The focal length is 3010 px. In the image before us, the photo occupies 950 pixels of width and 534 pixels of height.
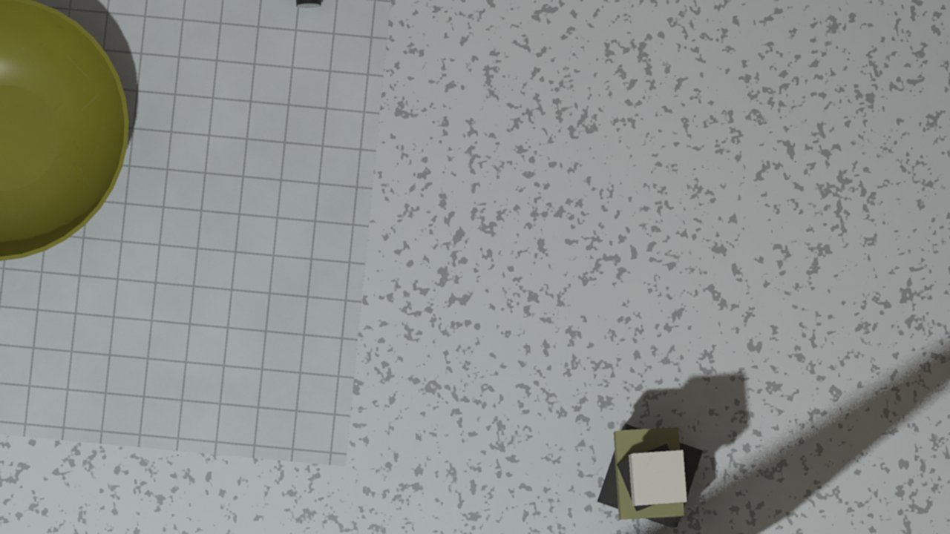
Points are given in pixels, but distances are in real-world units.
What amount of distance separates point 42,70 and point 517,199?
35.2 centimetres

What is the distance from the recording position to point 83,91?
7.054 feet

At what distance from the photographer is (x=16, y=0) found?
211.5 cm

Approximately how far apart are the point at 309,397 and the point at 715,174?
332mm

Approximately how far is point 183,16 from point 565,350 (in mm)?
365

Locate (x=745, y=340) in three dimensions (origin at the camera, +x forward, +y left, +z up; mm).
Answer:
(2151, -193, -53)

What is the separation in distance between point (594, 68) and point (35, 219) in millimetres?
414

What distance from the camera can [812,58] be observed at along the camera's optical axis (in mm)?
2169

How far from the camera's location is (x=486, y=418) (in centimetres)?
214.5

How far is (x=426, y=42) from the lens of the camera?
7.118 ft

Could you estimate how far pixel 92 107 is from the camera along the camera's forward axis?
7.046 feet

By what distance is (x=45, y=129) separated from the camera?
7.082ft

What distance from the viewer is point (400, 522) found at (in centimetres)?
213.8

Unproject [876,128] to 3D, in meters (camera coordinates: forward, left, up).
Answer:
(2.165, -0.288, 0.099)
